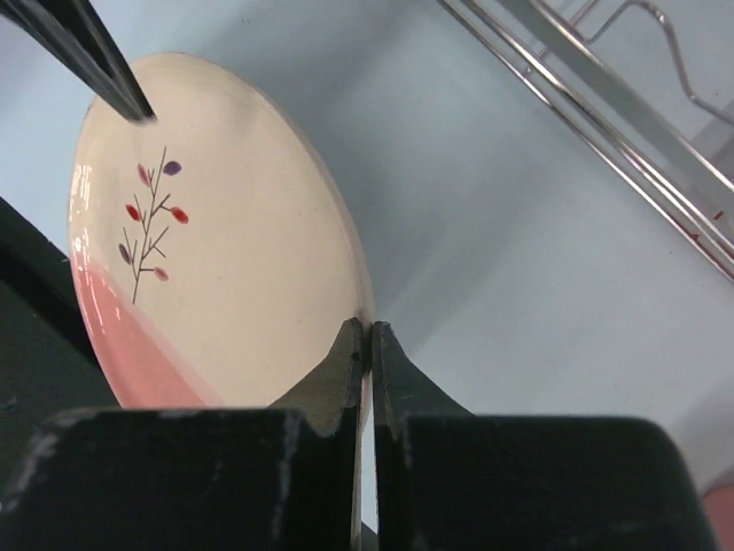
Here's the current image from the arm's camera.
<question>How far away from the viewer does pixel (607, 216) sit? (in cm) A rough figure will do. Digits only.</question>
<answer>23</answer>
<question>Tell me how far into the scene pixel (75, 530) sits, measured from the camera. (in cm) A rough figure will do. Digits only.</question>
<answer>3</answer>
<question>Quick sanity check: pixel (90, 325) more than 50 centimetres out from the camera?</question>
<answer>no</answer>
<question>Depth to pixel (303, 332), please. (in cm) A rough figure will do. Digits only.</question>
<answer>17</answer>
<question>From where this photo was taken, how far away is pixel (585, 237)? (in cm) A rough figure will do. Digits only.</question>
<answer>23</answer>
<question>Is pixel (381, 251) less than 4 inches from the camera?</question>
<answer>no</answer>
